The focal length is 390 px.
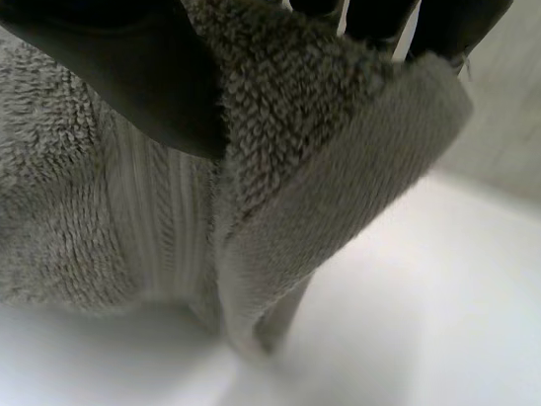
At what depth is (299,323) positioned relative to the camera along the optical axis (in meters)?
0.34

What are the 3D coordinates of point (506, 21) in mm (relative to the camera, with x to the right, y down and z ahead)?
(322, -247, 521)

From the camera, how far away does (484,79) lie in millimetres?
561

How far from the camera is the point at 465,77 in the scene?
57.1cm

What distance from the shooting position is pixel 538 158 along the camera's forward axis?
56.7 centimetres

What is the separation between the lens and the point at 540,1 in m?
0.50

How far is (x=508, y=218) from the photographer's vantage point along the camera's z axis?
1.684 feet

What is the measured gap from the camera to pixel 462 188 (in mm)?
566

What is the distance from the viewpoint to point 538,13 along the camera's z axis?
502 millimetres

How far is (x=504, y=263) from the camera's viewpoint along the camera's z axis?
428mm
